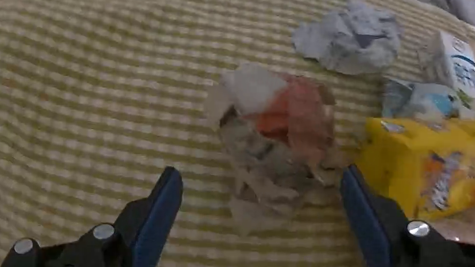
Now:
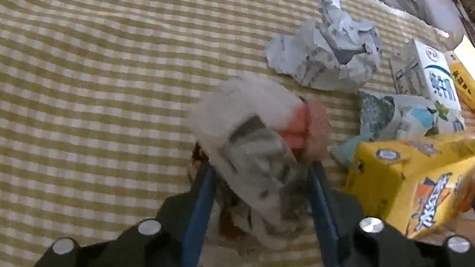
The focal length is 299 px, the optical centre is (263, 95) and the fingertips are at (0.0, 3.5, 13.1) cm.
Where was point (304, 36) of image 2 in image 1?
[328, 23]
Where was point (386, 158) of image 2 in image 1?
[392, 131]
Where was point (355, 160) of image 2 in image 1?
[365, 135]
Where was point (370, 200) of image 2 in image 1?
[376, 172]
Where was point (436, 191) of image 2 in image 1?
[447, 170]
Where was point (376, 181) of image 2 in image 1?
[381, 152]
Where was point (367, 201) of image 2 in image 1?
[373, 174]
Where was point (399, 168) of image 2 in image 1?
[402, 140]
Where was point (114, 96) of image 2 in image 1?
[153, 72]
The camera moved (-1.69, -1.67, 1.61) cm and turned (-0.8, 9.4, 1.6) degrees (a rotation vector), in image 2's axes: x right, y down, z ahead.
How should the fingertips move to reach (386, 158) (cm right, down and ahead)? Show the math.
Match in image 1: (392, 131)
Lens distortion: significant, but it mostly cancels in the depth
With the camera's turn undone = (392, 131) rotated by (0.8, -9.4, -1.6) degrees = (338, 122)
Disparity in x = 338 - 386 = -48 px
Pixels from centre = 338 - 263 = 75 px
Depth = (focal length * move right - pixels from centre * move ahead) / disparity = (299 * (-1.69) - 75 * 1.61) / (-48) = (-505.31 - 120.75) / (-48) = -626.06 / (-48) = 13.0 cm
Right of the camera ≈ 5.8 cm
Down from the camera ≈ 3.0 cm
From the fingertips = (right, down, depth) - fingertips = (5.8, 3.0, 13.0) - (0.0, 3.5, 13.1) = (5.8, -0.5, -0.1) cm
If I closed now, would that point be between the fingertips? no
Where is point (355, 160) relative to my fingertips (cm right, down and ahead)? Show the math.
Match in image 1: (365, 135)
Lens distortion: small
With the camera's turn undone = (365, 135) rotated by (0.8, -9.4, -1.6) degrees = (314, 127)
Disparity in x = 314 - 355 = -41 px
Pixels from centre = 314 - 263 = 51 px
Depth = (focal length * move right - pixels from centre * move ahead) / disparity = (299 * (-1.69) - 51 * 1.61) / (-41) = (-505.31 - 82.11) / (-41) = -587.42 / (-41) = 14.3 cm
Right of the camera ≈ 4.7 cm
Down from the camera ≈ 3.3 cm
From the fingertips = (right, down, depth) - fingertips = (4.7, 3.3, 14.3) - (0.0, 3.5, 13.1) = (4.7, -0.2, 1.2) cm
If I closed now, would that point be between the fingertips? maybe
